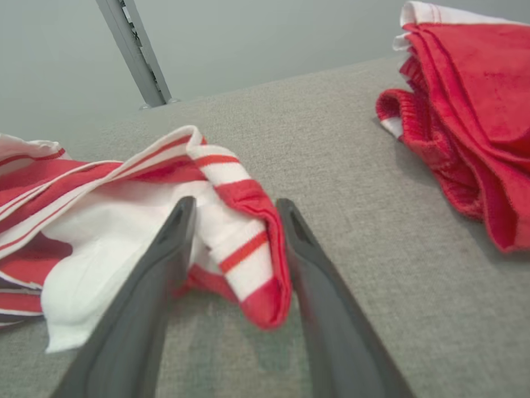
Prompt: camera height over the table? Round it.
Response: 0.12 meters.

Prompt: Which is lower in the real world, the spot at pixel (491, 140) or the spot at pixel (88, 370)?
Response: The spot at pixel (491, 140).

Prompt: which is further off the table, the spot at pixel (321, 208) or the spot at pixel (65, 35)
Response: The spot at pixel (65, 35).

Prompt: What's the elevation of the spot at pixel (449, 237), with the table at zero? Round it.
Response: 0.00 meters.

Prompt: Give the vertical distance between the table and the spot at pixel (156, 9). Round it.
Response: 0.05 meters.

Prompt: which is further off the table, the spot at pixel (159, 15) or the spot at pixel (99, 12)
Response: The spot at pixel (99, 12).

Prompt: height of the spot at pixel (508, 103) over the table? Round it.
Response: 0.03 meters.

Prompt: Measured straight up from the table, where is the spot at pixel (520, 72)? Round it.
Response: 0.04 meters.

